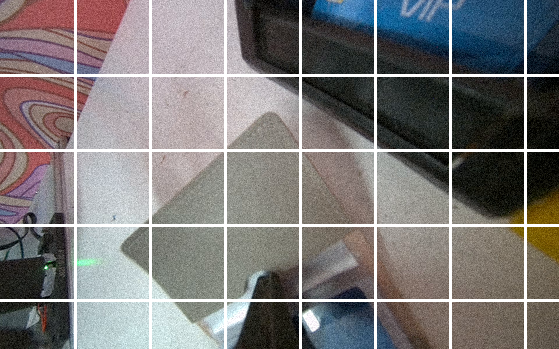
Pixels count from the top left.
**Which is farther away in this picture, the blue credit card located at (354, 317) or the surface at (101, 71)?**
The surface at (101, 71)

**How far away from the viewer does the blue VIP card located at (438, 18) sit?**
~7.2 centimeters

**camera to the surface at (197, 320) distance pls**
~10.9 centimeters

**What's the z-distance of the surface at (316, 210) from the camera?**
~8.3 centimeters

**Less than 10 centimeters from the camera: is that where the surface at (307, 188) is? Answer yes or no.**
Yes

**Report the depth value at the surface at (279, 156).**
~8.0 centimeters

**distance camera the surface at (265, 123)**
~7.8 centimeters

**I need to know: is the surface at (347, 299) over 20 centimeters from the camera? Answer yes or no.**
No

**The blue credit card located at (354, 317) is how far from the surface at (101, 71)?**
~51.3 centimeters

